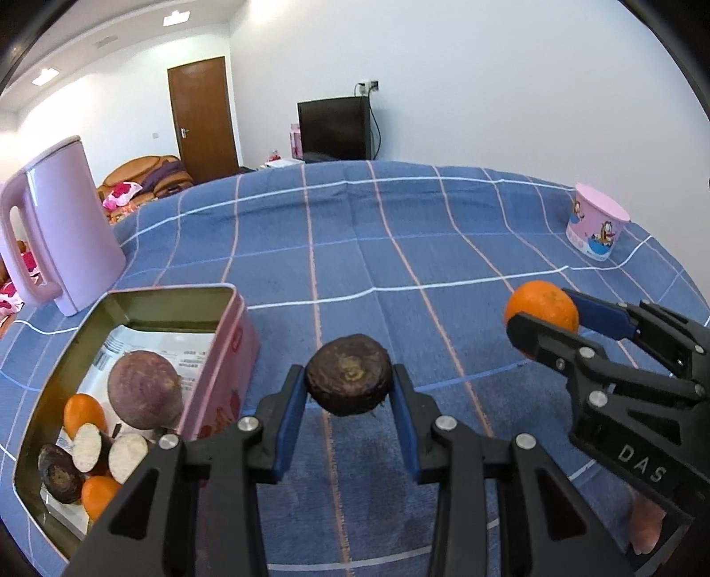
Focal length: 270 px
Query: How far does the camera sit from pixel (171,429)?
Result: 130 millimeters
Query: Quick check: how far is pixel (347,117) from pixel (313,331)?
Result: 1609 millimeters
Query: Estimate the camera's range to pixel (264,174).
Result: 321 millimeters
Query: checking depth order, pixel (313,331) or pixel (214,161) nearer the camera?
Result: pixel (313,331)
